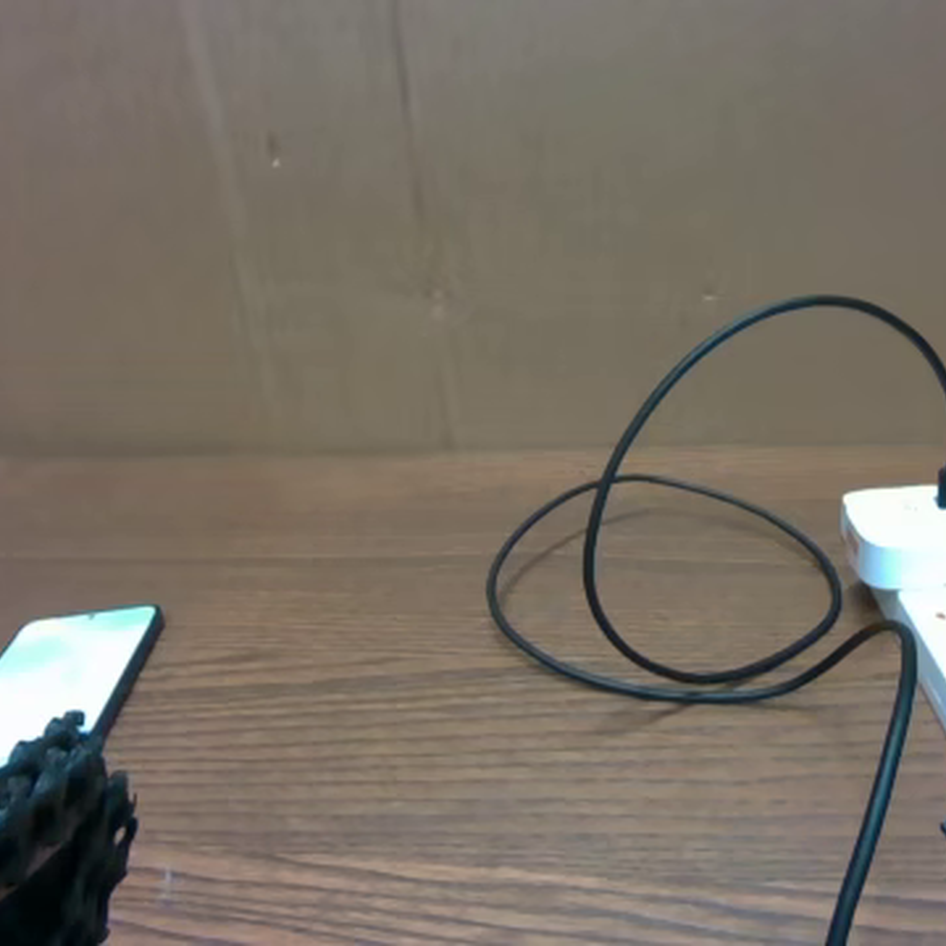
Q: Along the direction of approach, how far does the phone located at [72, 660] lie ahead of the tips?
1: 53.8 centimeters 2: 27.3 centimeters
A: 2
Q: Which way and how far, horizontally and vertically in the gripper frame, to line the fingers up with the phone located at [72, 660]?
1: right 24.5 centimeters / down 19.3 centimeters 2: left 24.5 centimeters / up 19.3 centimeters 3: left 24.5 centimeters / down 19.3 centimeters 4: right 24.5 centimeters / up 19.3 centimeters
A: 3
